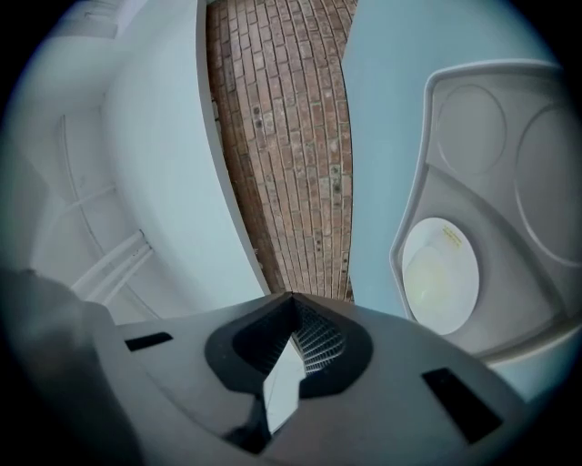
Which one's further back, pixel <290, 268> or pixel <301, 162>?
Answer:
pixel <290, 268>
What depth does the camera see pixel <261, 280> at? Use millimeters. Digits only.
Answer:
1107
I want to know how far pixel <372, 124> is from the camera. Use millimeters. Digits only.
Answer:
327
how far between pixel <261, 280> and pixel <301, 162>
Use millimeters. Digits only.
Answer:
944
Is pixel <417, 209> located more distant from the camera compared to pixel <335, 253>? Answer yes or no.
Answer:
no
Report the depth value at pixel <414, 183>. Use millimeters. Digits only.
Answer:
169
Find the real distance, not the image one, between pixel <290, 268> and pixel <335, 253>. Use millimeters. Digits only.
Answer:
392
